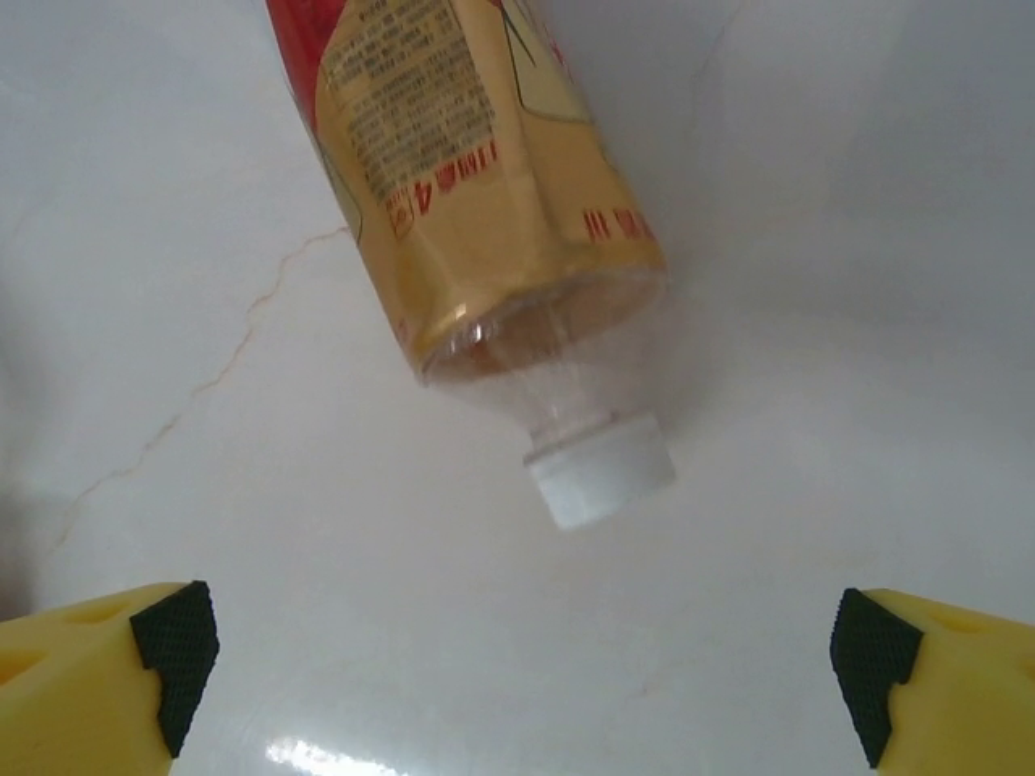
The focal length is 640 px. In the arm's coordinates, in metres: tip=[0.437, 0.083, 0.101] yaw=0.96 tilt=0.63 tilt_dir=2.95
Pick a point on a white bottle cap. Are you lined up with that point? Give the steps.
White bottle cap: pixel (599, 472)
Going straight down, the gripper lands at: (609, 541)
Error right in the image ≈ 0.004 m
Error up in the image ≈ 0.020 m
Image right, in the arm's axes = (cos(yaw), sin(yaw)) = (cos(0.96), sin(0.96)) = (0.574, 0.819)
Image up, in the arm's axes = (-sin(yaw), cos(yaw)) = (-0.819, 0.574)
Move = error right · image right + error up · image up = 0.004 · (0.574, 0.819) + 0.020 · (-0.819, 0.574) = (-0.014, 0.015) m
Goal = tip + move = (0.437, 0.083) + (-0.014, 0.015) = (0.423, 0.098) m
Length of the move = √((-0.014)² + 0.015²) = 0.021 m
Lined up (within 0.02 m)? 0.021 ≥ 0.02, so no
